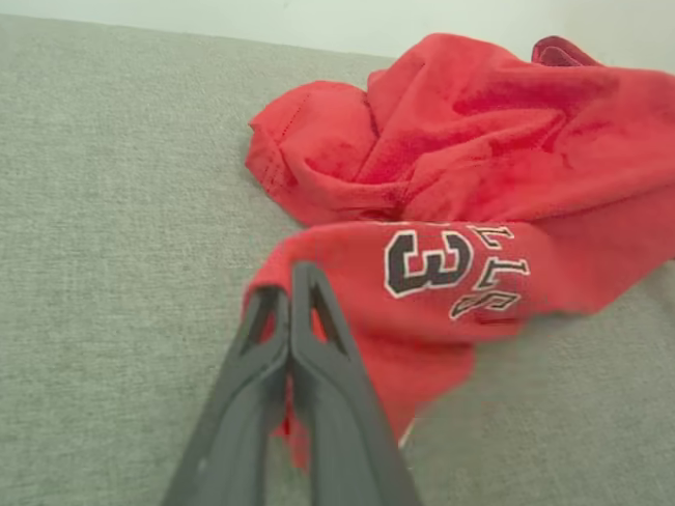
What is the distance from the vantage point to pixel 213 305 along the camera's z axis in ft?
0.590

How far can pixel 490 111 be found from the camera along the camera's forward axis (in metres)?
0.257

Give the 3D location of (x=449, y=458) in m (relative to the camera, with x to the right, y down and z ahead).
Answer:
(0.038, 0.070, 0.171)

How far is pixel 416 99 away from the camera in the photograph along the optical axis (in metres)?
0.244

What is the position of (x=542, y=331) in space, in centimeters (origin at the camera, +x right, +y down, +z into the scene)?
(9.0, 3.5, 23.0)

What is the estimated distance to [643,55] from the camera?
2.717ft

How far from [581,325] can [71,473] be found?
0.718 feet

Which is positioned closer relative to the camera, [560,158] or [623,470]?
[623,470]

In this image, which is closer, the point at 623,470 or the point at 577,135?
the point at 623,470

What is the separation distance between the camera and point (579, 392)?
21.1 cm

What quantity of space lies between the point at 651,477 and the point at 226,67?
0.320 m

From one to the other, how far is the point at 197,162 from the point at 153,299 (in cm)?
8.8

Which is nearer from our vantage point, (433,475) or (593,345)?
(433,475)

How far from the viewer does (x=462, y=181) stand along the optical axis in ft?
0.693

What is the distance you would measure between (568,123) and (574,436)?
0.144m

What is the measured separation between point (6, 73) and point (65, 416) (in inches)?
8.21

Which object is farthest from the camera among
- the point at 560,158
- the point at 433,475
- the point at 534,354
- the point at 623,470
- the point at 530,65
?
the point at 530,65

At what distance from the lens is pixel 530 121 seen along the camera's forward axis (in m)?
0.247

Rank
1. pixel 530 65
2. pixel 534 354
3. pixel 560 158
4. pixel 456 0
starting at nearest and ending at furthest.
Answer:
pixel 534 354
pixel 560 158
pixel 530 65
pixel 456 0

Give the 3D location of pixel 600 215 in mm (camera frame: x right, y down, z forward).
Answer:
(114, -16, 228)

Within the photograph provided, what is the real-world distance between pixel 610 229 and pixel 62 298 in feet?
0.736

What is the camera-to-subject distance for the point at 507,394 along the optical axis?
19.9 centimetres

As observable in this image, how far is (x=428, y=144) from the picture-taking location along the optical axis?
0.232 metres
